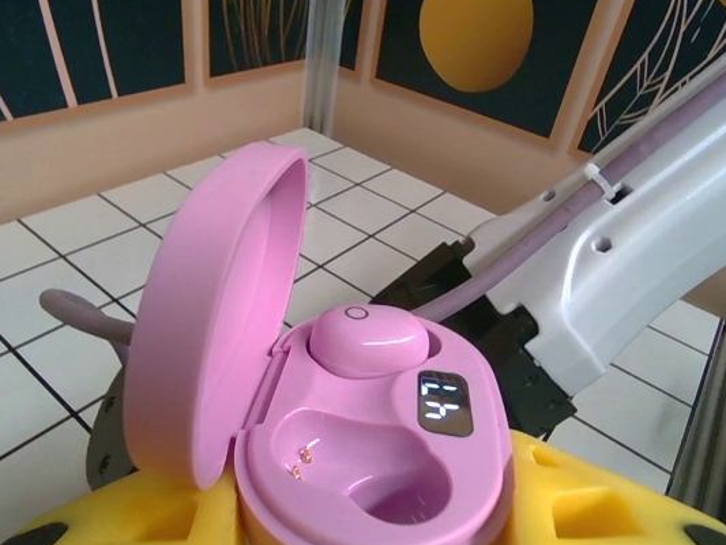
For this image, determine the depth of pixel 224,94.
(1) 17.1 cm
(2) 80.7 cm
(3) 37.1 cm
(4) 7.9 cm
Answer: 2
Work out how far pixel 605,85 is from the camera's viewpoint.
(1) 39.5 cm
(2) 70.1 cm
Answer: 2
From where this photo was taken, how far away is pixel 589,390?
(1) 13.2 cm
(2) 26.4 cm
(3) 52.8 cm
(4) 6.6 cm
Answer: 3
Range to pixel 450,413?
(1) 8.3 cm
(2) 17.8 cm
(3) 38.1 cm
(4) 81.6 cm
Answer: 1
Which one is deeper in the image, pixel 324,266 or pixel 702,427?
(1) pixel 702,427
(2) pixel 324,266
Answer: 2
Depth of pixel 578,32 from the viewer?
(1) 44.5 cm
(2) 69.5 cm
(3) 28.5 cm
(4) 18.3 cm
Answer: 2
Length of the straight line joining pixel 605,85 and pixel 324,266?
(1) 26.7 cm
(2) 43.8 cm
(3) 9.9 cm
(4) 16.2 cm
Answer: 2
